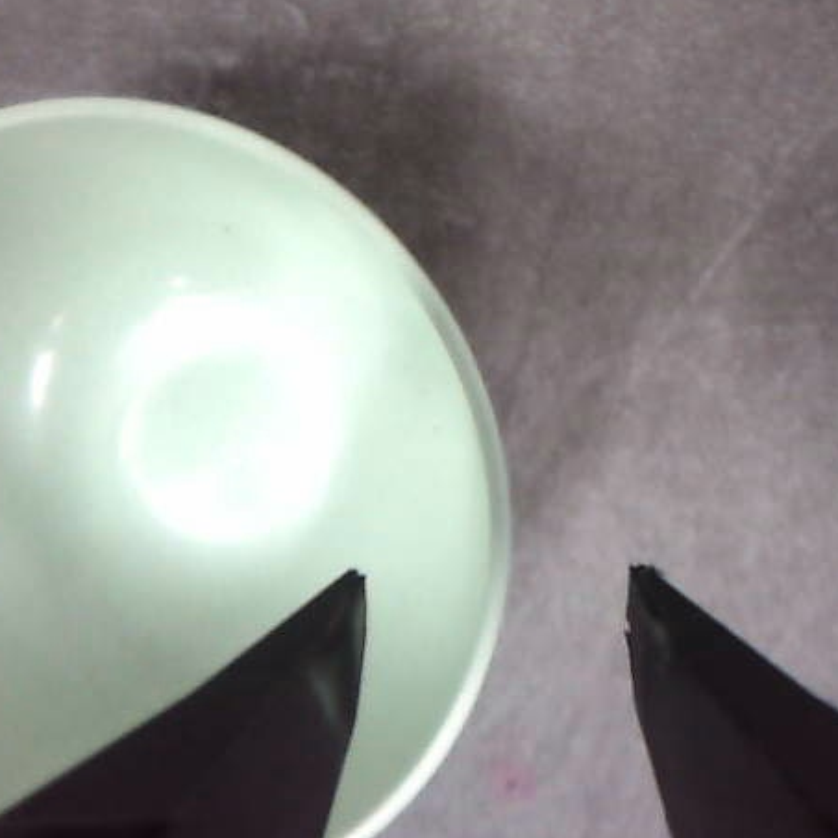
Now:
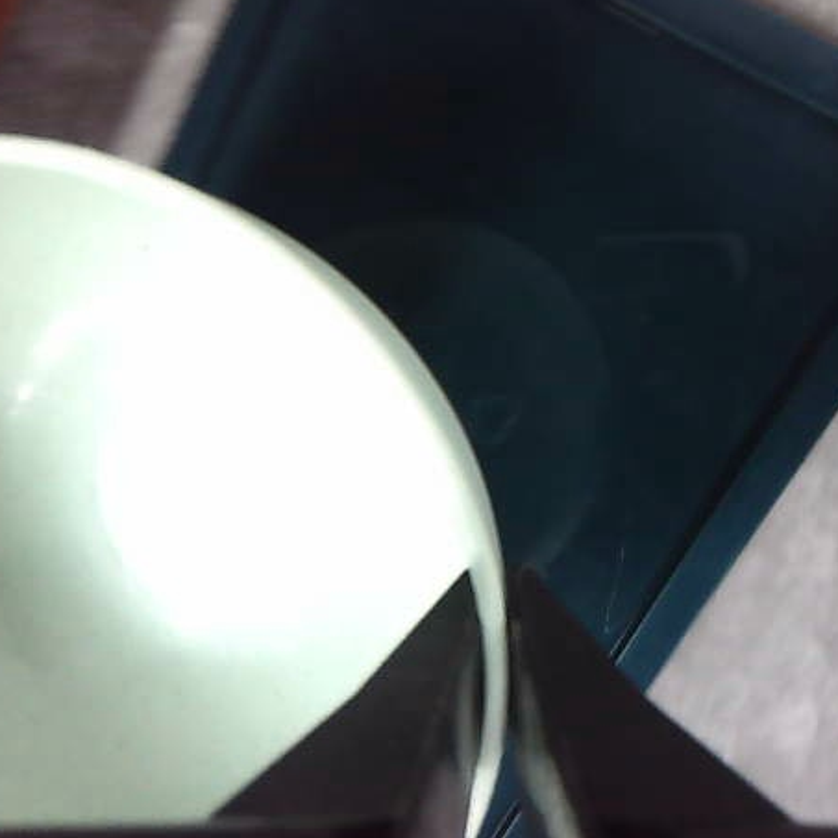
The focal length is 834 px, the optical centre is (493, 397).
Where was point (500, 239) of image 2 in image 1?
out of view
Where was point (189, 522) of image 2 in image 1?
out of view
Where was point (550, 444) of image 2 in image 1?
out of view
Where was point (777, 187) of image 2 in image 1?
out of view
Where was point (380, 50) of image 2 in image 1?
out of view
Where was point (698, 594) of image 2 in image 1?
out of view
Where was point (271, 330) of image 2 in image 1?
out of view
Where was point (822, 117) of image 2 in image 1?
out of view
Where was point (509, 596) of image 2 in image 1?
on the gripper
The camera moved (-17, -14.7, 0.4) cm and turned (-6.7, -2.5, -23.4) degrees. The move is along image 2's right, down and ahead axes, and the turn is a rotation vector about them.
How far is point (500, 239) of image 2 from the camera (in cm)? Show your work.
Match in image 1: out of view, so can't triangulate
Depth by eye: about 18.8 cm
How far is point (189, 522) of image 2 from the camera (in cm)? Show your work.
Match in image 1: out of view, so can't triangulate
Depth by eye: about 15.9 cm
